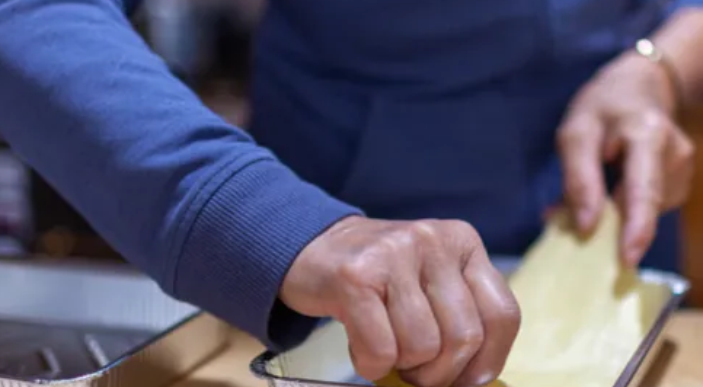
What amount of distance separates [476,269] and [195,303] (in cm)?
17

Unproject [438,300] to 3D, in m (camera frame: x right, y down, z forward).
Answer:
(0.04, 0.05, 0.56)

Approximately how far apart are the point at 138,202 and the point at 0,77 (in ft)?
0.38

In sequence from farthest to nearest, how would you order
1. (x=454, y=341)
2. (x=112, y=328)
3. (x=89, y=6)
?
(x=112, y=328)
(x=89, y=6)
(x=454, y=341)

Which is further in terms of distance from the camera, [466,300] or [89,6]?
[89,6]

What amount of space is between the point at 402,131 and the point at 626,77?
18cm

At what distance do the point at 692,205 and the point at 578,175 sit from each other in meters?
0.95

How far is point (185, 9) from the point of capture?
6.84ft

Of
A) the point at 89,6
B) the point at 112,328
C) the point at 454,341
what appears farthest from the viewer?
the point at 112,328

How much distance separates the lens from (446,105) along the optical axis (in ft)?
2.88

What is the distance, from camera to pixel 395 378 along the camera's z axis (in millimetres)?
652

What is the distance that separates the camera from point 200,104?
0.65 m

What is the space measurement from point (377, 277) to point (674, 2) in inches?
23.1

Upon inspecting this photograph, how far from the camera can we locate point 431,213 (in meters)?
0.92

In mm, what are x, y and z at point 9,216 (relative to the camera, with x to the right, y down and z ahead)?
(-576, 39, 1928)

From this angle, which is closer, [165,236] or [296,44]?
[165,236]

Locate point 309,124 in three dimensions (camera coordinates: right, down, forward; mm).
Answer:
(-34, -57, 917)

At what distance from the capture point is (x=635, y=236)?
80 cm

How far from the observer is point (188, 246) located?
2.00ft

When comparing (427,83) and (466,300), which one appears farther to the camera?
(427,83)

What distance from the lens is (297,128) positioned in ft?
3.04

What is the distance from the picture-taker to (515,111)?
0.89 meters

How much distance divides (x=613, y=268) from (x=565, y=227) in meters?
0.06
